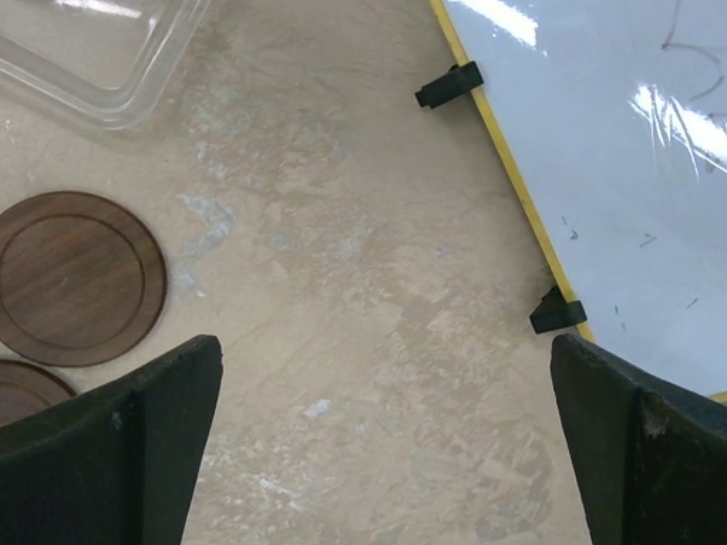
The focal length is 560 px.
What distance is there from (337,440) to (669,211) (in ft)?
0.750

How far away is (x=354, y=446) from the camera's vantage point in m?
0.335

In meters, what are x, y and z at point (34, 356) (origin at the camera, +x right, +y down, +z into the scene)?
(-0.167, 0.043, 0.289)

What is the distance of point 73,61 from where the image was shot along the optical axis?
0.936ft

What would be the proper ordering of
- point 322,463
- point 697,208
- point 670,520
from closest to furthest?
point 670,520 < point 697,208 < point 322,463

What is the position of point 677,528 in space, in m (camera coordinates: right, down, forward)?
(0.048, 0.039, 0.082)

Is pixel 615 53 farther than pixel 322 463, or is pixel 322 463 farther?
pixel 322 463

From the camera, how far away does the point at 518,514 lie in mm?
364

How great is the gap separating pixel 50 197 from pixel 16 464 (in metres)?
0.250

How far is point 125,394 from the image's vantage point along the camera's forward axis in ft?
0.336

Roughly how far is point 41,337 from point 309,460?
0.159m

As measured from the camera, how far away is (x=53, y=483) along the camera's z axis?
0.254 ft

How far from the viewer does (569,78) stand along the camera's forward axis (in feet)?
0.940

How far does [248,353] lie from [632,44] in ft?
0.848

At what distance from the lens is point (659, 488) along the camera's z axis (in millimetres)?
88

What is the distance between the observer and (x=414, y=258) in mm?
333

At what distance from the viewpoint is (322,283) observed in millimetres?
322

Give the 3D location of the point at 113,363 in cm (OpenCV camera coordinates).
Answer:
(-13.3, 4.9, 30.1)

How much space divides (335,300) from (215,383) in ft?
0.588

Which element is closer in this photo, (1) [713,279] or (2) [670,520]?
(2) [670,520]

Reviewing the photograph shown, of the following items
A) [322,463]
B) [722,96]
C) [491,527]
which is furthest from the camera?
[491,527]

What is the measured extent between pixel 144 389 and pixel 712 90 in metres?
0.292
